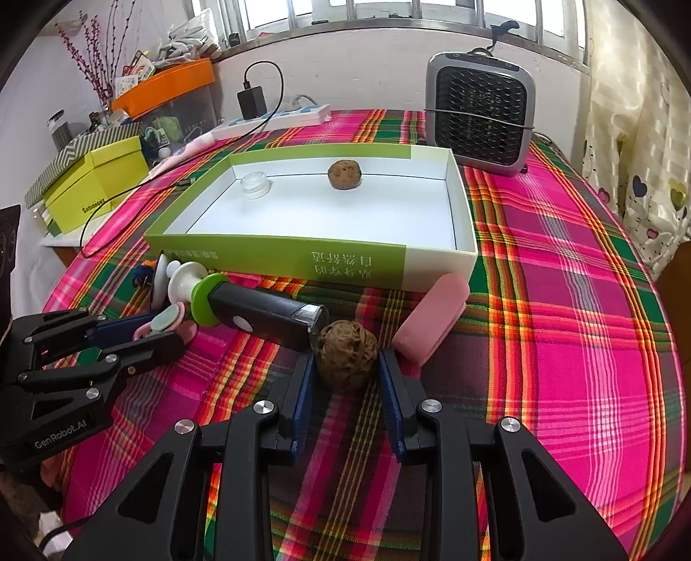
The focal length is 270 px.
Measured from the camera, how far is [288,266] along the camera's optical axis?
6.28 inches

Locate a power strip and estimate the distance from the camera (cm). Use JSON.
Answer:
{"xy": [277, 119], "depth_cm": 40.2}

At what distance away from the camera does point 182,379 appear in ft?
0.42

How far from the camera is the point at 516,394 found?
10.5cm

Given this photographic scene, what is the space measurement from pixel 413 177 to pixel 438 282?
15.5cm

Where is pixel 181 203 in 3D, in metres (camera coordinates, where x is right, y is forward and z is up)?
(-0.155, 0.210, 0.082)

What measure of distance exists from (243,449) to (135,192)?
51.4cm

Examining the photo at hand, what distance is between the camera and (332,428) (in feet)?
0.36

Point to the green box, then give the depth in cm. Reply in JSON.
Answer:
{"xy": [277, 246], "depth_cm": 14.8}

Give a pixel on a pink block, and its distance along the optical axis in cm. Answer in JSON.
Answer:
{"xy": [432, 324], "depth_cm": 11.4}

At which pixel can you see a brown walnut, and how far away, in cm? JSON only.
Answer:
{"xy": [346, 356], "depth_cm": 10.7}

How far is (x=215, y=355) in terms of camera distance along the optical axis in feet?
0.46

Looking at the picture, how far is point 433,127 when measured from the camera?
0.23 meters

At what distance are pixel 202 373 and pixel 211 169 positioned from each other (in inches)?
8.42

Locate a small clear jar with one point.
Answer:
(256, 184)

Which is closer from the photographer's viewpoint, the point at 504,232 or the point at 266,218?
the point at 504,232

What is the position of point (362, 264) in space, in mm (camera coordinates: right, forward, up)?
(10, 142, 13)

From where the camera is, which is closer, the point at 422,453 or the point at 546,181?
the point at 422,453

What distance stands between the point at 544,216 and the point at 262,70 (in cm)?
66.7

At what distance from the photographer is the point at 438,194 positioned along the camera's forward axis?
0.21 meters

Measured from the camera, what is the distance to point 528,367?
113 mm

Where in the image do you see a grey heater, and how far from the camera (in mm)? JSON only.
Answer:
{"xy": [480, 112], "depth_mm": 193}

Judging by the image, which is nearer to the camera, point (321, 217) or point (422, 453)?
point (422, 453)
